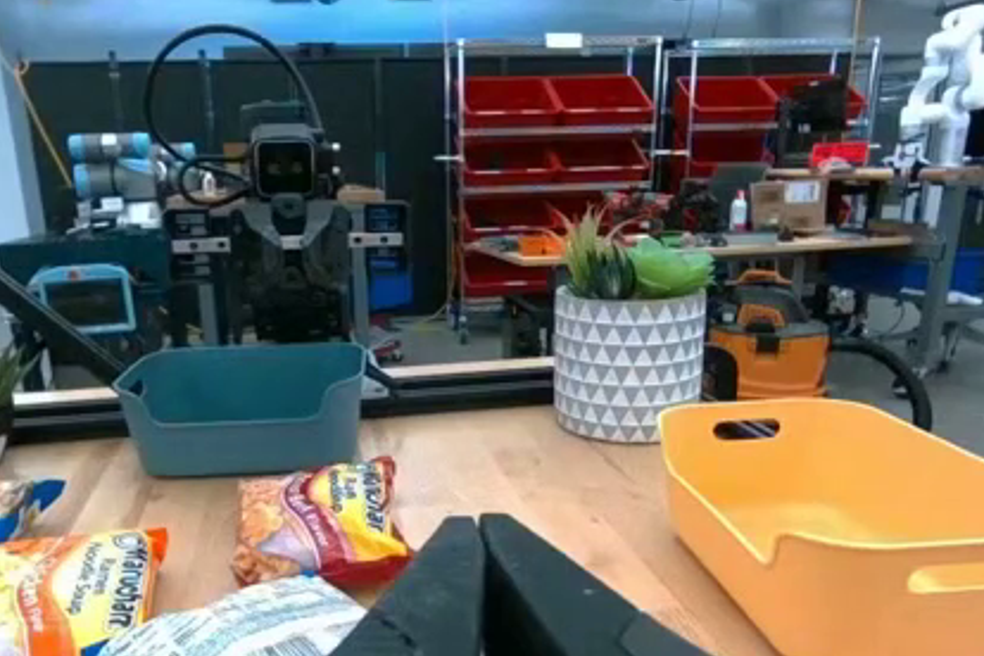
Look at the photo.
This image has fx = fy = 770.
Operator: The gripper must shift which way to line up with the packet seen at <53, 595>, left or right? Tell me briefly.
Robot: Left, I think.
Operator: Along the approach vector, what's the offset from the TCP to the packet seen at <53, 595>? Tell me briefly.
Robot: Approx. 24.3 cm.
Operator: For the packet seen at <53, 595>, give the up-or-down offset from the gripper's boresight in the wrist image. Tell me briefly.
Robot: The packet seen at <53, 595> is 17.2 cm down.
